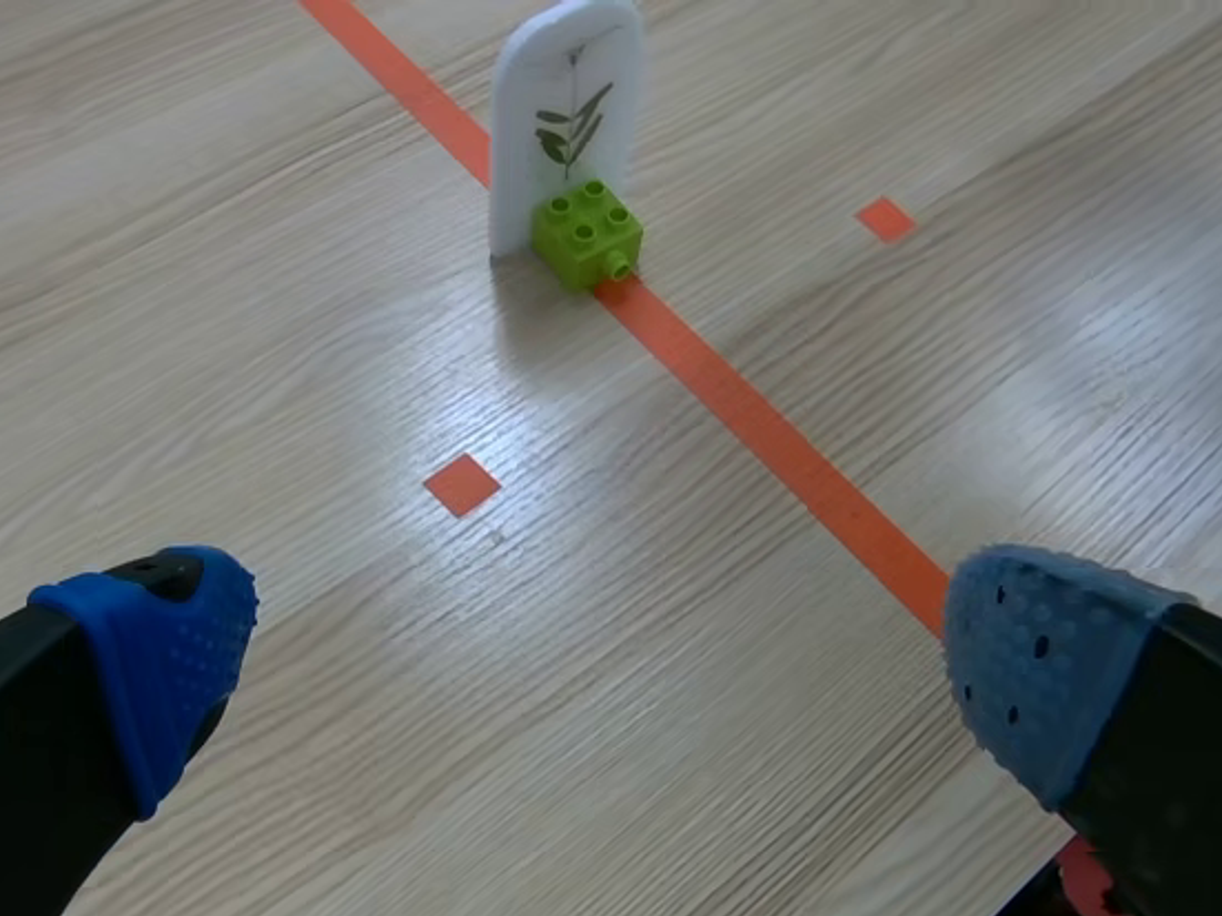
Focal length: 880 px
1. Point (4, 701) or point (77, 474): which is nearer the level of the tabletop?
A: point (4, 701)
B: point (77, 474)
B
